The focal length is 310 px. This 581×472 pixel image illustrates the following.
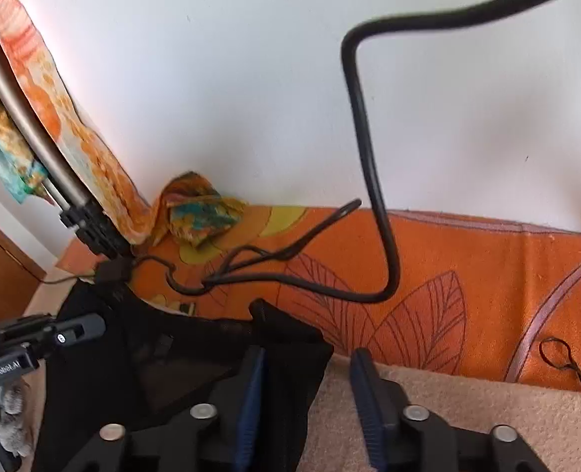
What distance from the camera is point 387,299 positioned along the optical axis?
136mm

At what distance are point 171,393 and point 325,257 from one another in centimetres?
11.9

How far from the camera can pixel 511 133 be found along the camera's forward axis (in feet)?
0.33

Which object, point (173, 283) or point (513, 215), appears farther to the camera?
point (173, 283)

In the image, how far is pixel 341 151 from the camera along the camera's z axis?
0.511 feet

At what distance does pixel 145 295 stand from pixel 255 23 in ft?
0.65

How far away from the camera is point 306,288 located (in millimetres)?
159

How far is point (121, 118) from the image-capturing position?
0.20m

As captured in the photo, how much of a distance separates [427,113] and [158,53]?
0.481 feet

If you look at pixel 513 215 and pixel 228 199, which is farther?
pixel 228 199

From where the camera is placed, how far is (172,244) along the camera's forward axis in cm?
24.3

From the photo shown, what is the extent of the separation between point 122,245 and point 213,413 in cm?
22.1

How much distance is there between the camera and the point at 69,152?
18.8 centimetres

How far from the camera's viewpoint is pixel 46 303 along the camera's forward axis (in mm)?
319

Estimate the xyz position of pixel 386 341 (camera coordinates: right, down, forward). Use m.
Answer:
(0.042, 0.045, 0.123)

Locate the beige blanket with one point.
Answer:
[475, 426]

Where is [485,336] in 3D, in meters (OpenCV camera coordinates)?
(0.082, 0.040, 0.104)

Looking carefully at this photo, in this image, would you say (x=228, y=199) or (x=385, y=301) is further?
(x=228, y=199)
